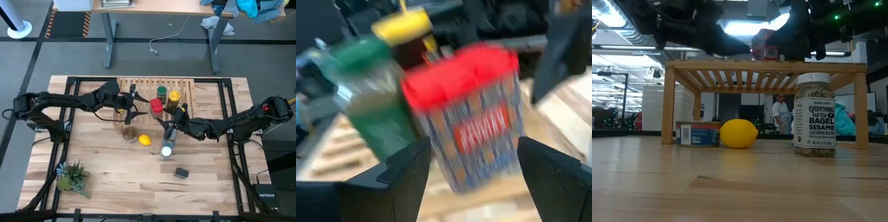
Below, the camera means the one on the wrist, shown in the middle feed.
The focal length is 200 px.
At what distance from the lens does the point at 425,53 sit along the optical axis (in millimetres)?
174

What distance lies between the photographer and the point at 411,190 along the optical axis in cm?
7.9

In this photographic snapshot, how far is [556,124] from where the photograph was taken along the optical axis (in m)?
0.39

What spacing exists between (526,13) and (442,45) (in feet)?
0.31

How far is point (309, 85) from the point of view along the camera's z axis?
1.97 m

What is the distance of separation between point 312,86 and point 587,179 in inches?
93.28

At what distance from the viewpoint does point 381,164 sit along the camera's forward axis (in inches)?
2.98

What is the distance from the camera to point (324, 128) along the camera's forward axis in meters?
2.53

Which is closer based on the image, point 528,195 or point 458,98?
point 458,98

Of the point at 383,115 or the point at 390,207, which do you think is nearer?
the point at 390,207

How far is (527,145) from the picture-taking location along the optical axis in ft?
0.29

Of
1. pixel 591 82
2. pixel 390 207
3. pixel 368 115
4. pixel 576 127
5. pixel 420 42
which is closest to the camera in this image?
pixel 390 207

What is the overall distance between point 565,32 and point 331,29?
3175 millimetres

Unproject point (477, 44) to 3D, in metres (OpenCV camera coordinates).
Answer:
(0.034, -0.066, 0.198)

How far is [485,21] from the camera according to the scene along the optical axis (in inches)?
8.04

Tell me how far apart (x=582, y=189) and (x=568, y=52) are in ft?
0.47

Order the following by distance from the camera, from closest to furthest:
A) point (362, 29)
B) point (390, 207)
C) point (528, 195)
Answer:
point (390, 207)
point (528, 195)
point (362, 29)

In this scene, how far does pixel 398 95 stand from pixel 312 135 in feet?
9.32

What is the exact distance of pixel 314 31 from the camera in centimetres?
261.5

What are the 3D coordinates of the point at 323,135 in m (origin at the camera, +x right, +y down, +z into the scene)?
(-1.417, 0.295, 2.383)

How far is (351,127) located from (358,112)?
0.16 meters

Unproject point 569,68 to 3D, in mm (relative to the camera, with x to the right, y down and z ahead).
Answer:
(111, -38, 173)

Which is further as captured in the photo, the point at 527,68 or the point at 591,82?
the point at 591,82
